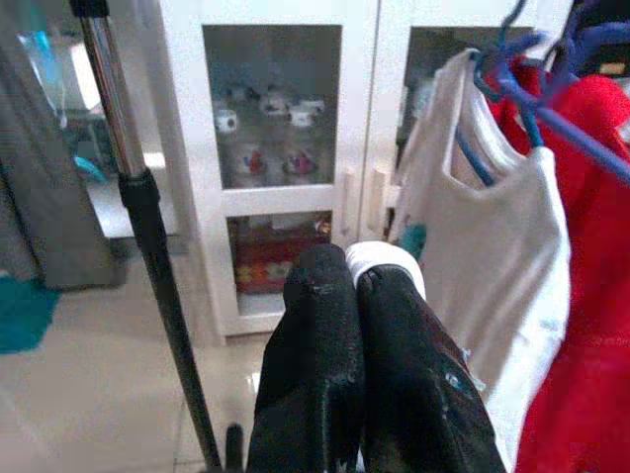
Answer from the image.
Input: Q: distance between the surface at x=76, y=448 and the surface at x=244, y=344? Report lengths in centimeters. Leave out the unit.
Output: 42.4
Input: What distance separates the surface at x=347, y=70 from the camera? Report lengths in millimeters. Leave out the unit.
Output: 760
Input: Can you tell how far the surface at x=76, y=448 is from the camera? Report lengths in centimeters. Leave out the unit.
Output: 85.9
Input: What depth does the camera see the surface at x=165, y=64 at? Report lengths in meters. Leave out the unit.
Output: 0.766
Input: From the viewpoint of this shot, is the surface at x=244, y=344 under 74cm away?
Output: No.
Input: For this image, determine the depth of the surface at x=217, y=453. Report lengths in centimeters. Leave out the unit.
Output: 64.2
